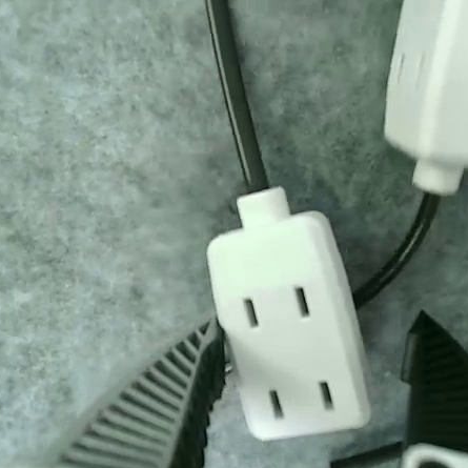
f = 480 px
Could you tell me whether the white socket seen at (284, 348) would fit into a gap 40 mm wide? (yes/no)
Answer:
yes
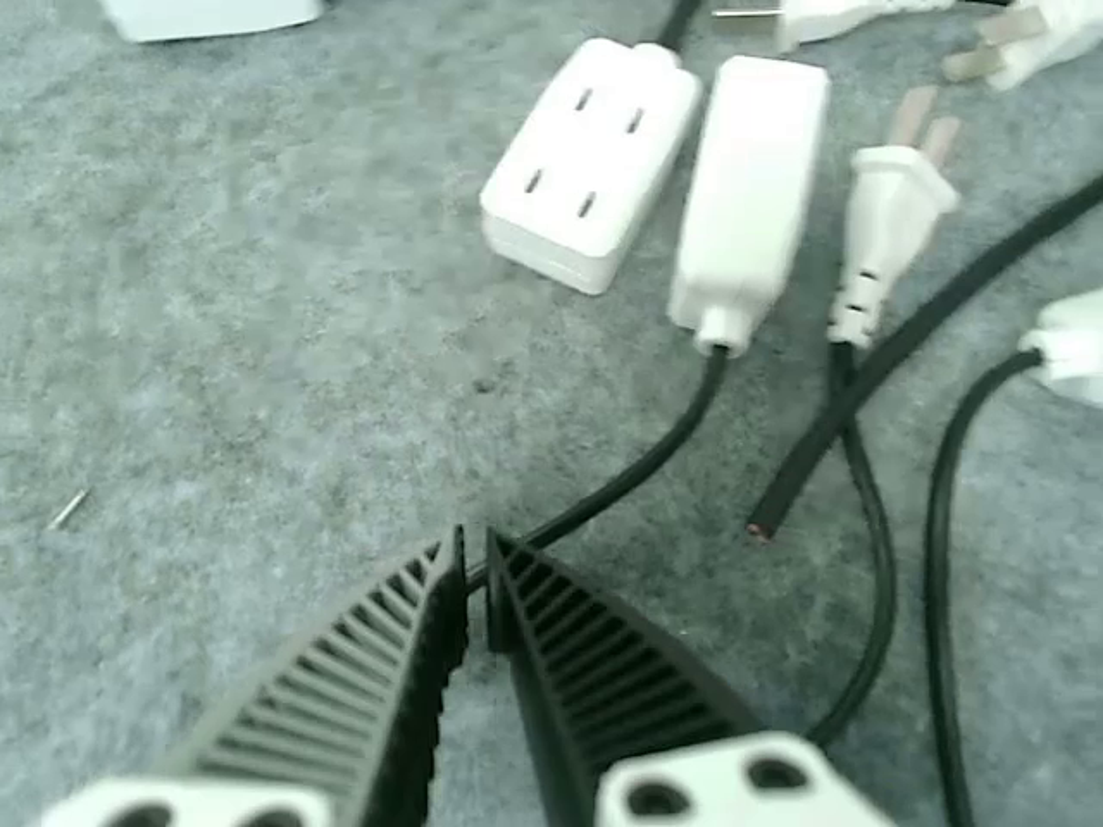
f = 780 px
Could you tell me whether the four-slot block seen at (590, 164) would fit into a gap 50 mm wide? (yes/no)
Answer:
yes
